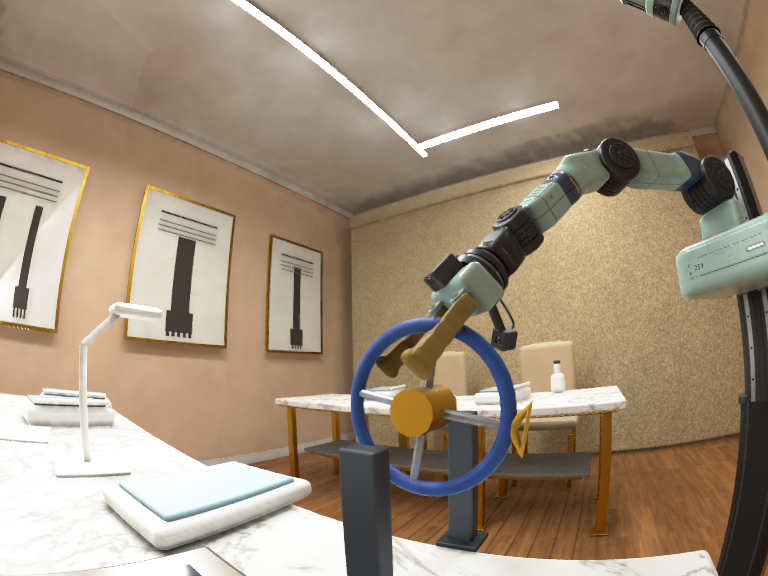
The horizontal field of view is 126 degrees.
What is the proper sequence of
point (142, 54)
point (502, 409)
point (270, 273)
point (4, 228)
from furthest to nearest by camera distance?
point (270, 273), point (142, 54), point (4, 228), point (502, 409)

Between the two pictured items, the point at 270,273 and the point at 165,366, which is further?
the point at 270,273

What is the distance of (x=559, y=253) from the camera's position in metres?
3.066

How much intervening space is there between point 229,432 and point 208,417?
0.905ft

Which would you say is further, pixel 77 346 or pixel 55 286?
pixel 77 346

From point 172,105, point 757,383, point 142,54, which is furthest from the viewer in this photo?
point 172,105

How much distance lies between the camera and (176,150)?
2.808 meters

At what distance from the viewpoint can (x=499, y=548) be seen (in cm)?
134.6

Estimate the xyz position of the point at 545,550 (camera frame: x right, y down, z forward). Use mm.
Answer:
(784, 1274, 1232)

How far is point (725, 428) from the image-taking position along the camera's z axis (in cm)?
184.2

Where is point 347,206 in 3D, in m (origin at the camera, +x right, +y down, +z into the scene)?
(-0.516, -1.153, 4.837)

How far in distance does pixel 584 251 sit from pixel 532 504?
7.448ft

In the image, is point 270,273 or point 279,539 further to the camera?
point 270,273

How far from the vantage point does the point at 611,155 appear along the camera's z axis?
393 mm

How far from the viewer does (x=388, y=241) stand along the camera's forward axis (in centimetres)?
423.3

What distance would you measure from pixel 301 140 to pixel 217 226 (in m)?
1.201

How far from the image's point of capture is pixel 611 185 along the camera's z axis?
0.419 meters

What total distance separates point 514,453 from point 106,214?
141.36 inches

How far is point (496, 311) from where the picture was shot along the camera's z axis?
393mm

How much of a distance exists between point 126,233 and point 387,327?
2915mm

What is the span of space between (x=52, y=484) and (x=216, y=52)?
2.762m

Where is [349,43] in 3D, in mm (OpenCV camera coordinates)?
(-251, -1777, 2103)

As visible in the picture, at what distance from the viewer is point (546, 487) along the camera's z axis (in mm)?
2060
